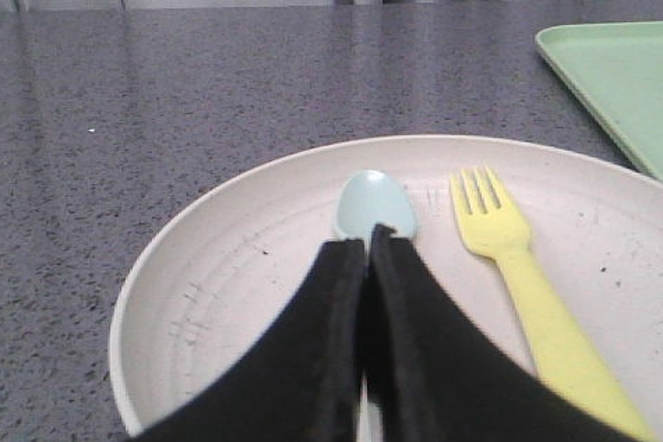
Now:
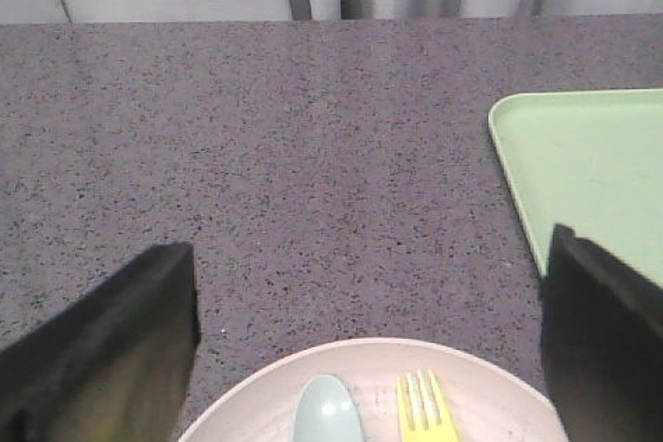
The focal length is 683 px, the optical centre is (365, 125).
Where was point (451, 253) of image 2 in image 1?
[503, 123]
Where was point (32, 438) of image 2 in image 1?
on the gripper
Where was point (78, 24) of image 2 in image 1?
[132, 9]
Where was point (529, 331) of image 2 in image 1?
hidden
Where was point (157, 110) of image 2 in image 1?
[202, 51]
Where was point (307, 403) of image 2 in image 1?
[352, 192]
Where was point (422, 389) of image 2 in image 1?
[478, 183]
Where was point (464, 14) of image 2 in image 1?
out of view
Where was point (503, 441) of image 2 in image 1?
[574, 224]
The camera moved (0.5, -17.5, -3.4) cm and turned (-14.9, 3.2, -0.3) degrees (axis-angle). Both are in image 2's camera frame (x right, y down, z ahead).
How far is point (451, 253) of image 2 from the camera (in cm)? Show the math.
Match in image 1: (503, 123)
Lens distortion: small
With the camera's turn undone = (503, 123) rotated by (14.9, -3.2, 0.3) degrees = (468, -57)
Shift in y = -57 − 253 = -310 px
Pixels from centre = -57 − 125 = -182 px
Depth = (focal length × move down − pixels from centre × move ahead) ÷ shift = (683 × (-17.5) − (-182) × (-3.4)) ÷ (-310) = (-11952.5 − 618.8) ÷ (-310) = -12571.3 ÷ (-310) = 40.6 cm
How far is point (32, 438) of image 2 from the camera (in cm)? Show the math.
Match in image 1: it moves with the camera, so can't triangulate
Depth ≈ 6.6 cm
